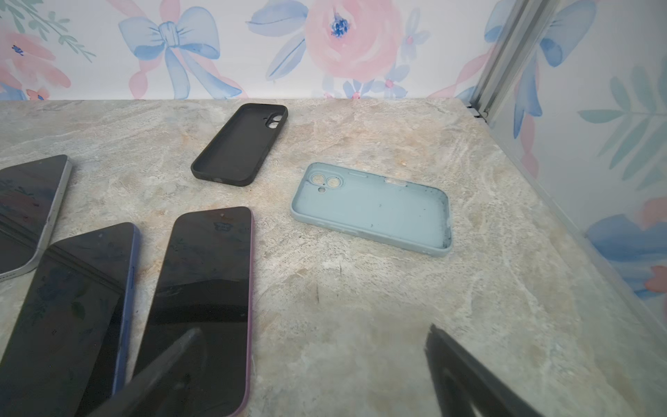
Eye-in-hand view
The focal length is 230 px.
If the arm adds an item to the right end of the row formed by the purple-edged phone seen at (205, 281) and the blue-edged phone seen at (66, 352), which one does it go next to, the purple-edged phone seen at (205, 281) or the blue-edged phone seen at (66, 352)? the purple-edged phone
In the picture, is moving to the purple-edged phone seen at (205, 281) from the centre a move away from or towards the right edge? away from
